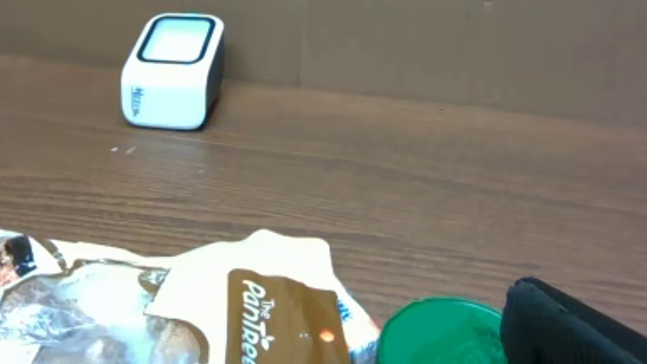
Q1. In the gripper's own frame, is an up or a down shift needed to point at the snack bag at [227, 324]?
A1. Down

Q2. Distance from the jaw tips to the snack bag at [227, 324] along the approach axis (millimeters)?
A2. Around 132 millimeters

